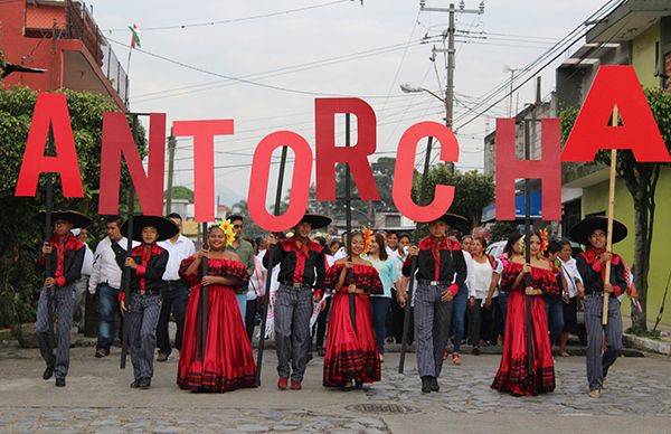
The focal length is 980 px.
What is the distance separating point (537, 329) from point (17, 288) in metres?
10.3

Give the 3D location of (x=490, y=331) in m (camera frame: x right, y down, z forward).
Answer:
(2.50, 1.85, 15.88)

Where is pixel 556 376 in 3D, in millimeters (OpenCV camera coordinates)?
(2775, 2002, 12344)

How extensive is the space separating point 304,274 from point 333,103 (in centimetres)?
195

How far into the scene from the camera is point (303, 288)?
10.9m

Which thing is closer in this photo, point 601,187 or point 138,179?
point 138,179

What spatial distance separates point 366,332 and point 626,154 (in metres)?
7.82

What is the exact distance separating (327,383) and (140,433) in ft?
10.3

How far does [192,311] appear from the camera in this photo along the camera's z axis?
10.6 meters

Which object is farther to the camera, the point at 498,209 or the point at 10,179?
the point at 10,179

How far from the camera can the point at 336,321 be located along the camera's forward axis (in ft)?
35.2

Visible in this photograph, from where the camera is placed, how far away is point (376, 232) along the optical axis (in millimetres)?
15320

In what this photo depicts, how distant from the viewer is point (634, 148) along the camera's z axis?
10945 mm

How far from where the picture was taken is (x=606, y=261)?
33.9 feet

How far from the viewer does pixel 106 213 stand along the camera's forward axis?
11.1 m

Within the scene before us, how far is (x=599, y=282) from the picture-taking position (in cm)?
1053

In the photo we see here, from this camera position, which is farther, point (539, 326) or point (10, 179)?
point (10, 179)

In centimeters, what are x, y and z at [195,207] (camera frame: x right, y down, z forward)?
(-157, -11, 1099)

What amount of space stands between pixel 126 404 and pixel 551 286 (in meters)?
4.76

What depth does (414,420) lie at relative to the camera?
8820 millimetres

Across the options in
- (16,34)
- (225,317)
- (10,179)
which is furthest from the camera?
(16,34)

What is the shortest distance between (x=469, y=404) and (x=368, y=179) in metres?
2.80

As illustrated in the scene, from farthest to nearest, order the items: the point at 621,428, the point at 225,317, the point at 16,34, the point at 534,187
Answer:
1. the point at 534,187
2. the point at 16,34
3. the point at 225,317
4. the point at 621,428
